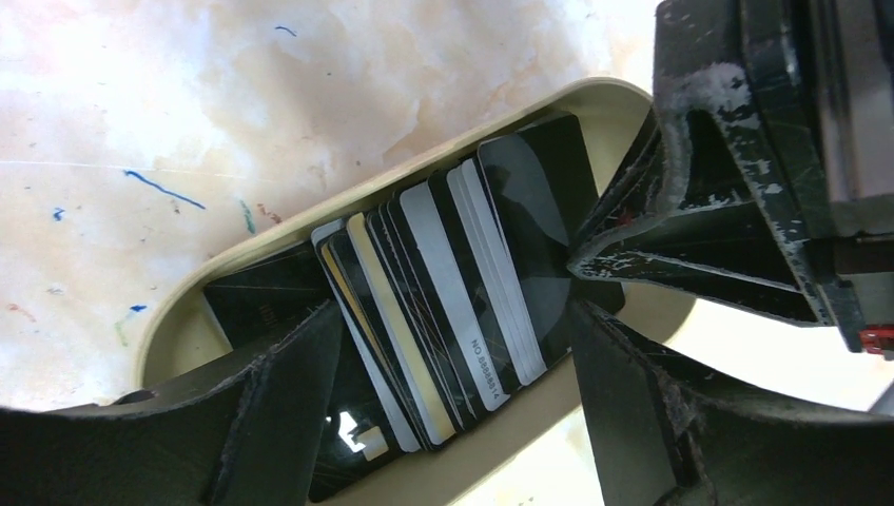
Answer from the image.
Please find the distance between the beige tray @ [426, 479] and the gripper's fingertips. -> 2.2 inches
